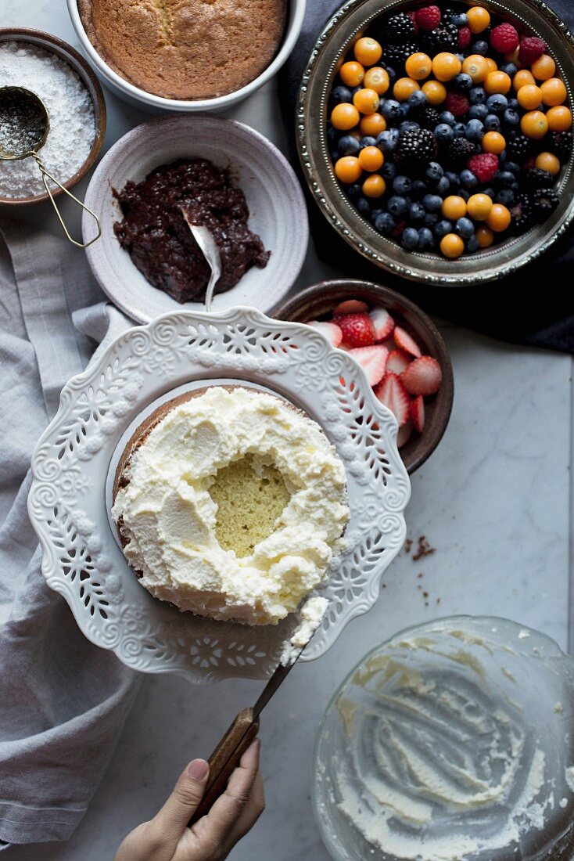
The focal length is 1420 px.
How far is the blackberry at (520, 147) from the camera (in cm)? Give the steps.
Edges: (521, 134), (521, 164)
True size ≈ 2.4 cm
Apparent size = 164 - 134 = 30 px
Depth = focal length × true size / apparent size = 1420 × 2.4 / 30 = 113.6 cm
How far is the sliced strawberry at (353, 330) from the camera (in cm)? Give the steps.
Edges: (332, 321), (371, 321)
True size ≈ 3.0 cm
Apparent size = 371 - 332 = 39 px
Depth = focal length × true size / apparent size = 1420 × 3.0 / 39 = 109.2 cm
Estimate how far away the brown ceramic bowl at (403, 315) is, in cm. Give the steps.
Edges: (283, 299), (425, 462)
True size ≈ 16.8 cm
Apparent size = √((425 - 283)² + (462 - 299)²) = 216 px
Depth = focal length × true size / apparent size = 1420 × 16.8 / 216 = 110.4 cm
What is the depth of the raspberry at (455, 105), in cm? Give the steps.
Edges: (456, 92), (456, 117)
True size ≈ 2.0 cm
Apparent size = 117 - 92 = 25 px
Depth = focal length × true size / apparent size = 1420 × 2.0 / 25 = 113.6 cm
